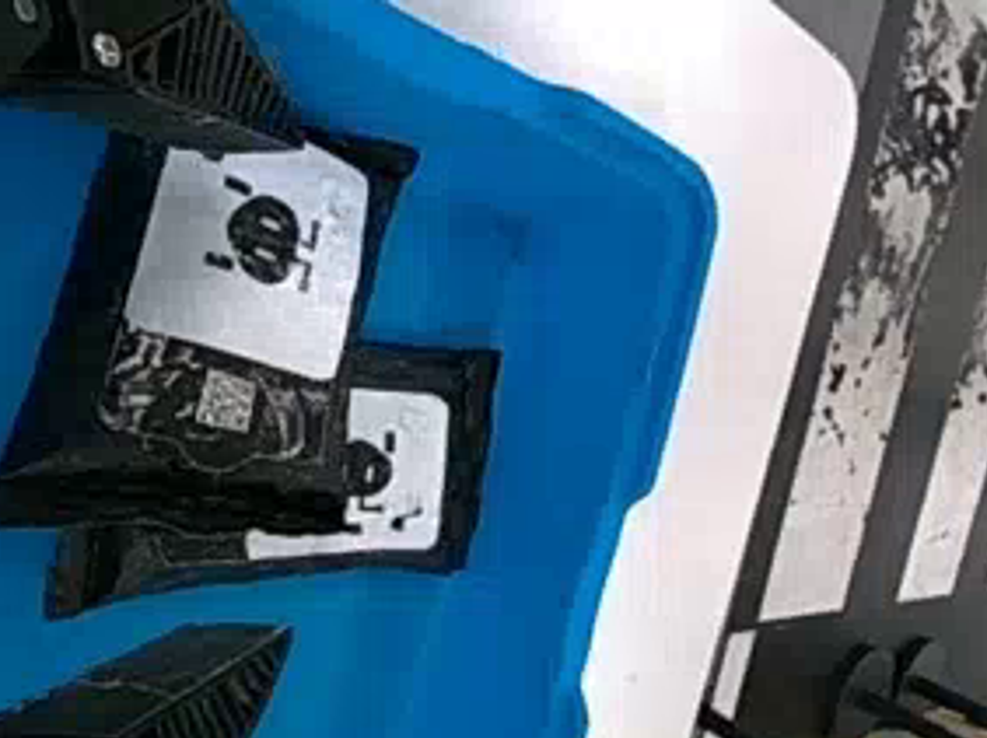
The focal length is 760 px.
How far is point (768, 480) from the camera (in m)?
1.778
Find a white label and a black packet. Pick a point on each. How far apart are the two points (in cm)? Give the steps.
White label: at (292, 201), depth ≈ 20.9 cm
Black packet: at (421, 389), depth ≈ 27.1 cm
Offset in the image plane ≈ 5.6 cm
Depth offset = 27.1 − 20.9 = 6.2 cm
Straight-line distance = √(offset in the image plane² + depth offset²) = √(5.6² + 6.2²) = 8.4 cm
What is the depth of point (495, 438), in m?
0.309
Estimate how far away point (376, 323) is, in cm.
27.5
